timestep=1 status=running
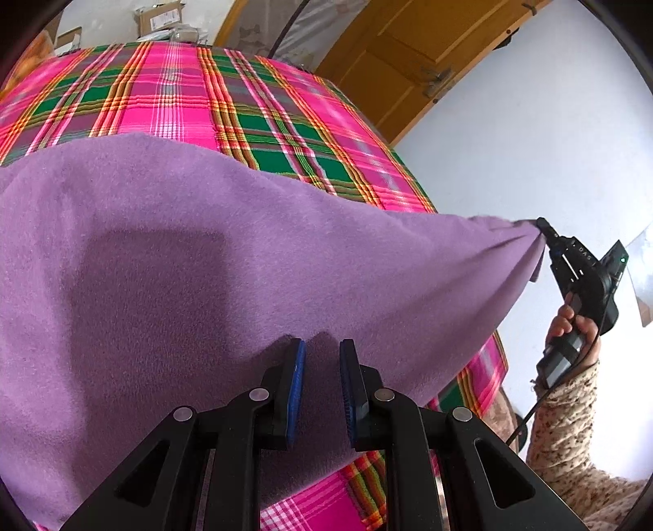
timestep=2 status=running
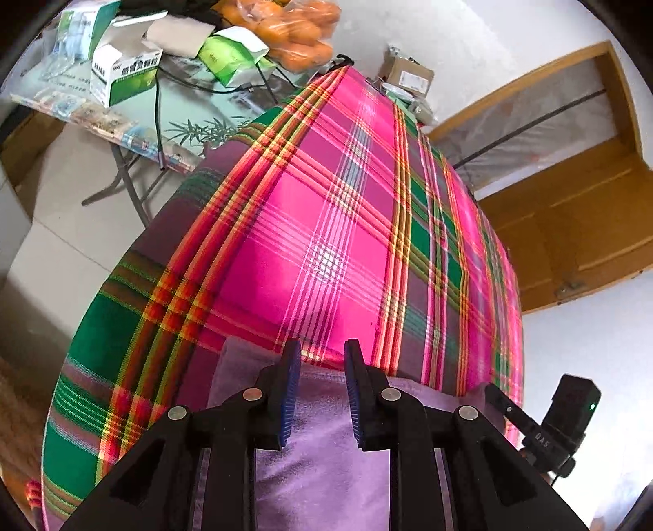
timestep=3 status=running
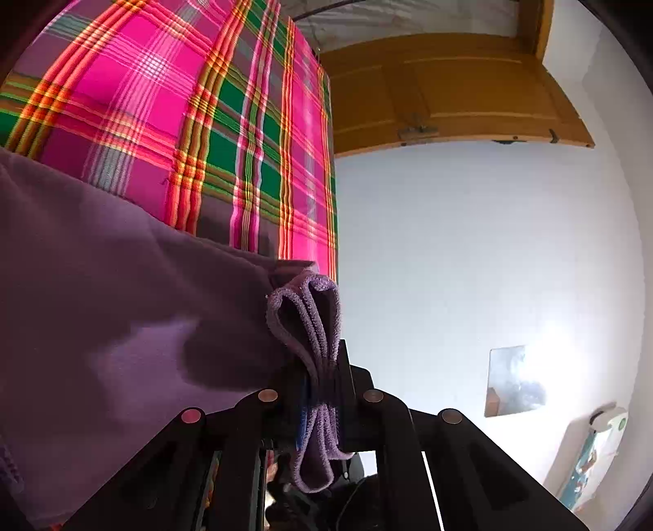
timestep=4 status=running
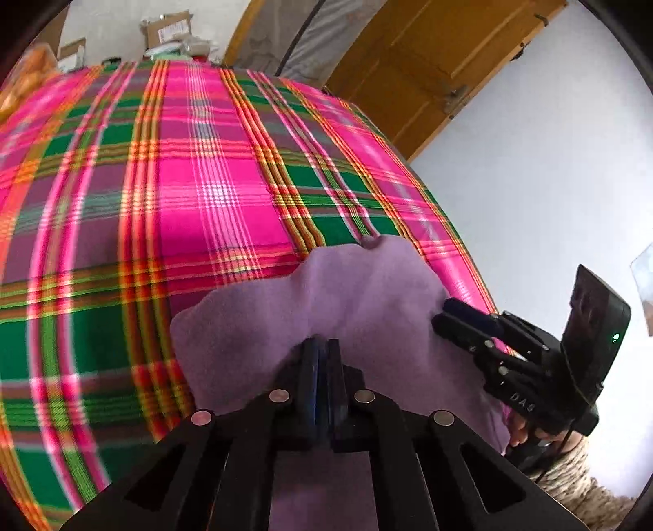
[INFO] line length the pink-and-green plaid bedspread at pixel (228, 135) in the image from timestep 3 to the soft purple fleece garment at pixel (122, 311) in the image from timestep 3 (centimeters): 18
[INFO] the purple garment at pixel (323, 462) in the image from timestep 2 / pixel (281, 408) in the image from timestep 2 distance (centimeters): 8
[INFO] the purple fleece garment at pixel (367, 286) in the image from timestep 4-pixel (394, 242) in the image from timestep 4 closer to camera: purple fleece garment at pixel (367, 286) in the image from timestep 4
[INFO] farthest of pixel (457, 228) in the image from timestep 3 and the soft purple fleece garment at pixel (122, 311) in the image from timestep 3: pixel (457, 228) in the image from timestep 3
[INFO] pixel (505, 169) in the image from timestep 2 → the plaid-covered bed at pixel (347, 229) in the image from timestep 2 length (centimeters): 193
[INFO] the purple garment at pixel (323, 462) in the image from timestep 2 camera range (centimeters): 12
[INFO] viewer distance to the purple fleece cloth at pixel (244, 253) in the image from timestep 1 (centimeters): 13
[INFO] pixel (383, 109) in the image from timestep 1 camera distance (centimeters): 102
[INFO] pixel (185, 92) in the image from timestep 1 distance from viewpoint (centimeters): 20
